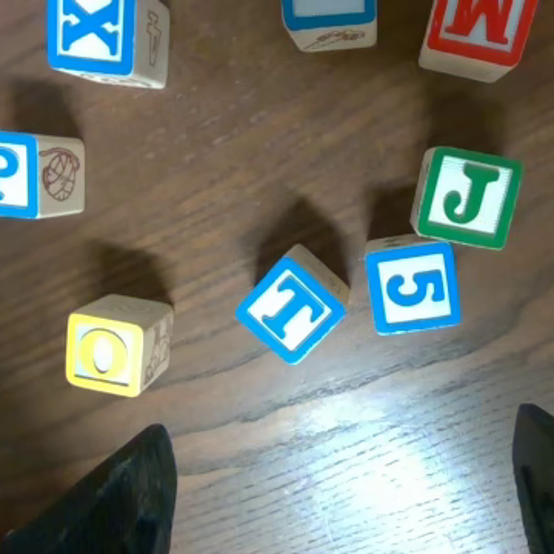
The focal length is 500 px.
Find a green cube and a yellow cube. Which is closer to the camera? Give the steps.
Green cube: at (468, 179), depth ≈ 16.4 cm
Yellow cube: at (120, 328), depth ≈ 18.7 cm
Depths: 16.4 < 18.7
Closer to the camera: green cube
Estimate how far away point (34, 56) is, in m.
0.200
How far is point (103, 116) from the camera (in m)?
0.202
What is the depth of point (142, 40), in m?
0.170
